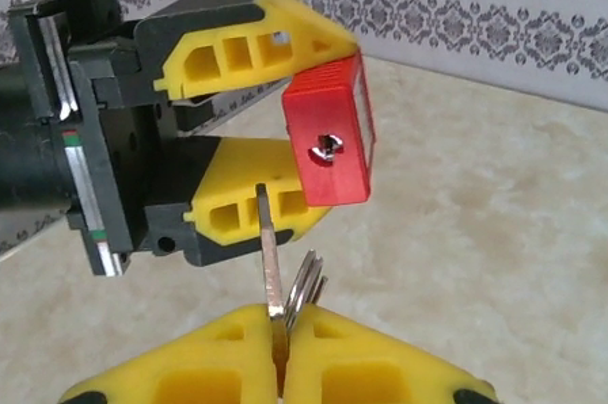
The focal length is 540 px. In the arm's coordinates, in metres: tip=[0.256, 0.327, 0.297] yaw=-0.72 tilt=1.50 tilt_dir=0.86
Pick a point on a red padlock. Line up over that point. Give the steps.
Red padlock: at (326, 101)
Spot straight below the gripper: (274, 334)
Gap right in the picture: about 0.018 m
Gap up in the picture: about 0.074 m
Picture right, in the arm's axes = (cos(yaw), sin(yaw)) = (cos(-0.72), sin(-0.72)) = (0.752, -0.659)
Picture up, in the arm's axes = (-sin(yaw), cos(yaw)) = (0.659, 0.752)
Move = gap right * picture right + gap up * picture up = 0.018 * (0.752, -0.659) + 0.074 * (0.659, 0.752) = (0.062, 0.044) m
Goal = tip + move = (0.256, 0.327) + (0.062, 0.044) = (0.318, 0.371) m
Distance to move = sqrt(0.062^2 + 0.044^2) = 0.076 m
Already lined up (within 0.02 m)? 0.076 >= 0.02, so no
